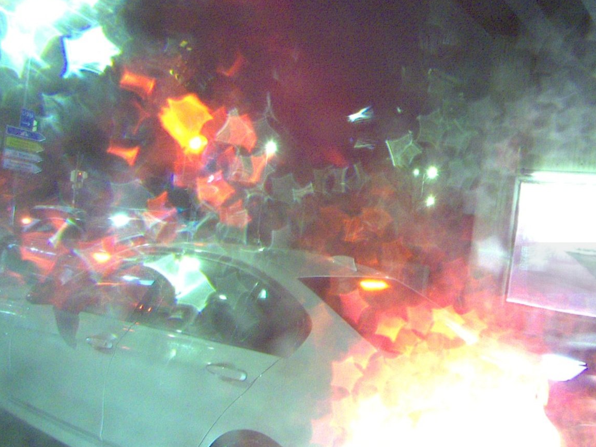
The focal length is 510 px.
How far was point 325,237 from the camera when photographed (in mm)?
78495

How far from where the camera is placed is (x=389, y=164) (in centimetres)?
3850

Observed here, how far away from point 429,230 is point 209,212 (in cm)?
734

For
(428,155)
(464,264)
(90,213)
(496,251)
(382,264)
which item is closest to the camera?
(496,251)

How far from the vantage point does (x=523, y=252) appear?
33.4 ft

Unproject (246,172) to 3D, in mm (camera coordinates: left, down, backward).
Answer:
(6183, -6033, -64830)

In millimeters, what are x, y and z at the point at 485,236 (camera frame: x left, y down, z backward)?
(-4122, 272, -10820)

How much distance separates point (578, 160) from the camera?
9.80 metres

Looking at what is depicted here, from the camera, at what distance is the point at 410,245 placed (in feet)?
51.6

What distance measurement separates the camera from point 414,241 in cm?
1588

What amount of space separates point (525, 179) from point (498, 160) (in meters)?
0.79

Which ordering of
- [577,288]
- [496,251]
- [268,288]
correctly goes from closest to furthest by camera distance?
1. [268,288]
2. [577,288]
3. [496,251]

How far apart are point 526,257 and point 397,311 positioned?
828cm

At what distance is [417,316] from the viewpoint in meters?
3.04

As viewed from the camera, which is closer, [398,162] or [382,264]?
[382,264]

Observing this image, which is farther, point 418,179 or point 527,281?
point 418,179

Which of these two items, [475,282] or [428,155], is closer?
[475,282]

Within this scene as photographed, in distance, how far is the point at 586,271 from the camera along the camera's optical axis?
30.9 feet

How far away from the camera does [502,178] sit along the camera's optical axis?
10.7 meters

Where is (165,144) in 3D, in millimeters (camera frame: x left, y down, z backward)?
(15275, -8880, -63194)

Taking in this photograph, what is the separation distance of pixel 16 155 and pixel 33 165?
85cm

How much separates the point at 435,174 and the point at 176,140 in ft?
119

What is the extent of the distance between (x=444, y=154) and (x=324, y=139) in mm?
11673
